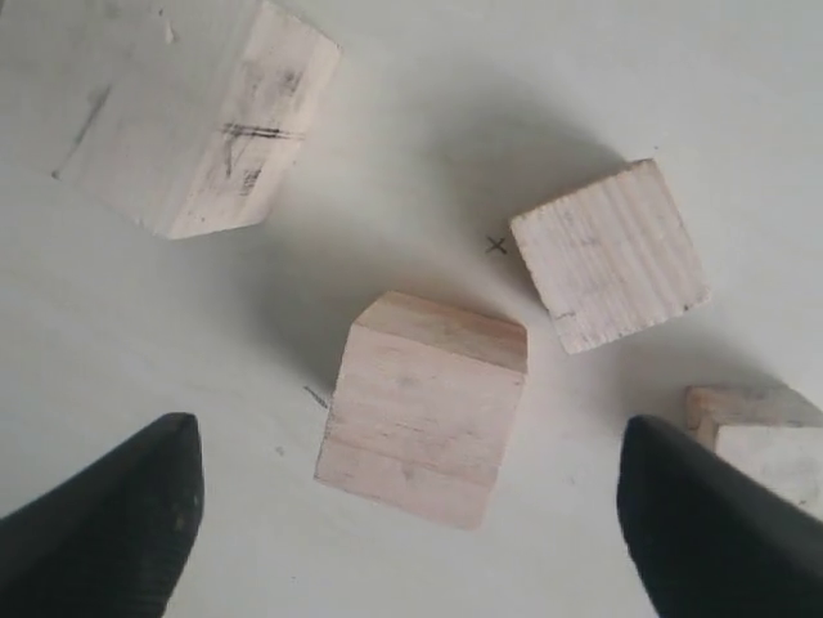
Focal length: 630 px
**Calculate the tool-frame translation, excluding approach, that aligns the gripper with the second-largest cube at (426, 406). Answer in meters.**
right 0.007 meters, down 0.039 meters

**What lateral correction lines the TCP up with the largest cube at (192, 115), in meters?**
left 0.064 meters

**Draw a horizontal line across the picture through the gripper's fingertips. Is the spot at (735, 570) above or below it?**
below

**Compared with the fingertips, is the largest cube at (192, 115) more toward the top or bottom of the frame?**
top

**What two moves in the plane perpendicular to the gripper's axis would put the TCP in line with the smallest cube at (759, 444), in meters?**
right 0.119 meters, down 0.054 meters

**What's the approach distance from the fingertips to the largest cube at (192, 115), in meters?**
0.098 meters

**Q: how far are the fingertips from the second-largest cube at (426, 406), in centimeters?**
9.0 centimeters

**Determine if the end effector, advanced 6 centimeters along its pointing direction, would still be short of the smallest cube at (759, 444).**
yes

